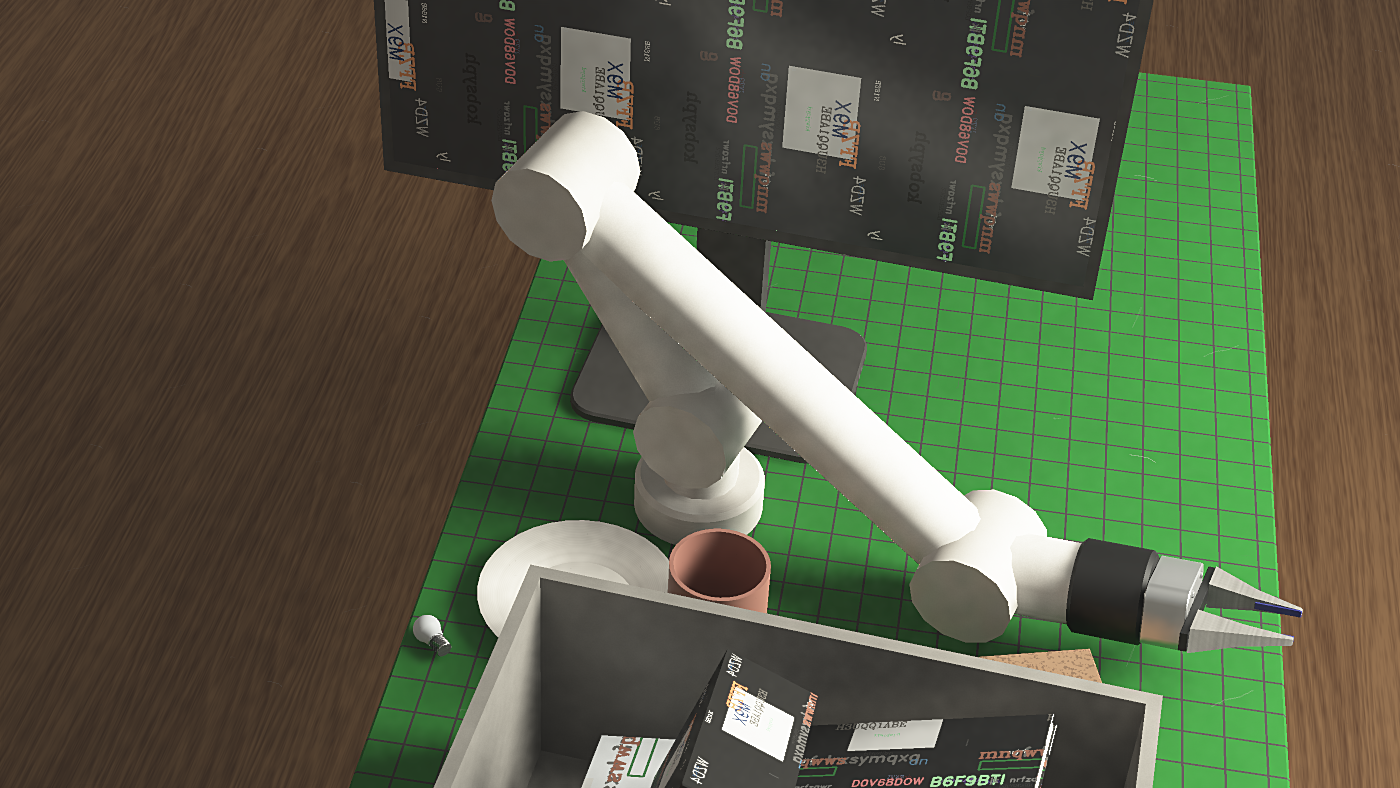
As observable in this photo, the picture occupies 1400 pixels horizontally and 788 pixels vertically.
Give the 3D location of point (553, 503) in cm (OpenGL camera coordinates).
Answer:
(-11.2, -8.4, -168.5)

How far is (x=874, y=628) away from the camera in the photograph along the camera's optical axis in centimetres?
160.0

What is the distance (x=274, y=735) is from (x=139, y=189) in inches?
44.56

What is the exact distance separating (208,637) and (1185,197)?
1.318m

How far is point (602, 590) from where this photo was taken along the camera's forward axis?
1381 millimetres

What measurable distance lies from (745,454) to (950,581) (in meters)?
0.224

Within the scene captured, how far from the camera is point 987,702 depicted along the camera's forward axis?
4.465ft

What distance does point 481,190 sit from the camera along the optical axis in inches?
133.98

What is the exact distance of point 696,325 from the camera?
1.532 metres

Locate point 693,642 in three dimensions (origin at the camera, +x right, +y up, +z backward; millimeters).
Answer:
(-4, -157, -1391)

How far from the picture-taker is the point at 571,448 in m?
1.733

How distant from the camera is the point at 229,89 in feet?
11.765

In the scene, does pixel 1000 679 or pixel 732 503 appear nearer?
pixel 1000 679

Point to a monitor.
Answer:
(793, 132)

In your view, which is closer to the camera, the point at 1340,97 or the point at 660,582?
the point at 660,582

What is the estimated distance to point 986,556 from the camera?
1.523 metres

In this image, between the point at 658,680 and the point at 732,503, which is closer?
the point at 658,680

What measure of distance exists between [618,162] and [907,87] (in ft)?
0.715
